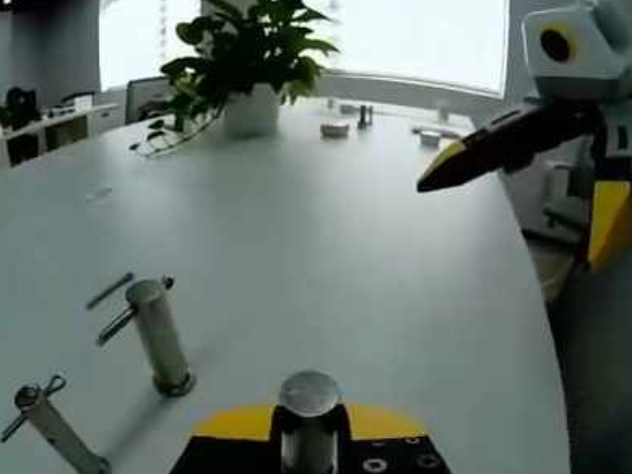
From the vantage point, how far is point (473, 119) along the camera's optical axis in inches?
79.67

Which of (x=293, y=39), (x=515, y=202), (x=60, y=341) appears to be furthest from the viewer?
(x=515, y=202)

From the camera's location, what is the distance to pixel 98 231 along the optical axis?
0.334m

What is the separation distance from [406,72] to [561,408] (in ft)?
7.775

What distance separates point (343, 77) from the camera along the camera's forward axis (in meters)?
2.258

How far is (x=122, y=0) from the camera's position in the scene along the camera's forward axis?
2.760m

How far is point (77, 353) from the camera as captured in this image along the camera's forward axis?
17.8 cm

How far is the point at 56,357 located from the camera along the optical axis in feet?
0.559

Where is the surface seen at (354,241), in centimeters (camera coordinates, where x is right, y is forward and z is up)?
(3.8, 33.2, -0.4)

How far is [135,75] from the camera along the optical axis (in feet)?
10.162

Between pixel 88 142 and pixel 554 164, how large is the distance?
78.53 inches

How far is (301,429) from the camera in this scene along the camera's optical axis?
9.8 cm

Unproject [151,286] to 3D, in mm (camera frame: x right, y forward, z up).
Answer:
(-76, 144, -22)

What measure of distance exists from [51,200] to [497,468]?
619mm

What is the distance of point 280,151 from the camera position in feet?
2.121

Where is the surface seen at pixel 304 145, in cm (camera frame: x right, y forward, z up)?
(-2.3, 70.7, 19.4)

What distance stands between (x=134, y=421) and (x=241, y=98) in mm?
709

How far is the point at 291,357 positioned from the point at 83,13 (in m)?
5.125

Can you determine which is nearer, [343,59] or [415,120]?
[415,120]

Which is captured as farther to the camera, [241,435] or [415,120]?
[415,120]

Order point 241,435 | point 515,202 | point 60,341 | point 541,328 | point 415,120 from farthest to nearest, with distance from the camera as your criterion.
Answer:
point 515,202 > point 415,120 > point 541,328 > point 60,341 > point 241,435

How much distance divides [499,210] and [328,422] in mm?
431

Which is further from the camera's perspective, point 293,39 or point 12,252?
point 293,39
